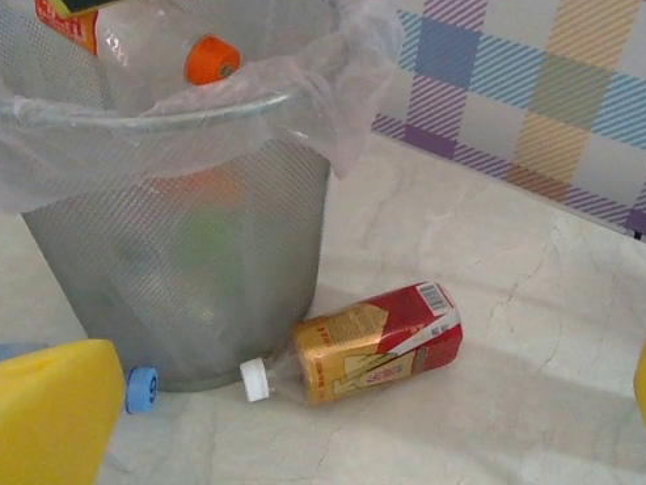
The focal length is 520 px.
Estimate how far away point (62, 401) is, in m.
0.077
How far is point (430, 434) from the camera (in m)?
0.414
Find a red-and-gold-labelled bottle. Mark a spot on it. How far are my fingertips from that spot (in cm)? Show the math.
Where the fingertips would meet: pixel (378, 366), depth ≈ 9.3 cm
Red-and-gold-labelled bottle: pixel (375, 340), depth ≈ 40.8 cm
Ahead = object depth - fingertip depth = 40.8 - 9.3 = 31.5 cm
Right of the fingertips ≈ 0.1 cm
Down from the fingertips ≈ 9.8 cm
Distance = √(ahead² + right² + down²) = √(31.5² + 0.1² + 9.8²) = 33.0 cm
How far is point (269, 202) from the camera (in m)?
0.332
